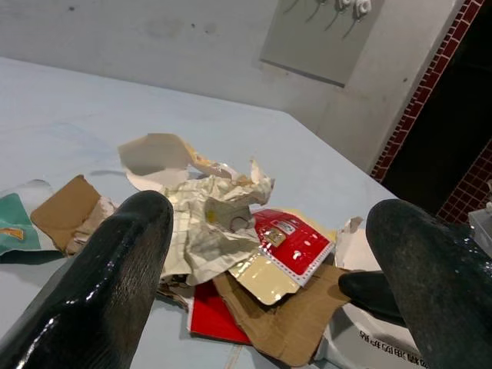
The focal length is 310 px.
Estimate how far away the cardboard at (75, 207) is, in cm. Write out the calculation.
Physical size: about 4.6 cm
Opposite edges: (47, 234), (95, 189)
Size in the image = sqrt((95 - 47)^2 + (234 - 189)^2) = 66 px
Distance from the camera = focal length * physical size / size in the image = 310 * 4.6 / 66 = 21.6 cm
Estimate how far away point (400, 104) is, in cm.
103.9
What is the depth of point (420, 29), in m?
0.921
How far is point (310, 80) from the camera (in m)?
0.885
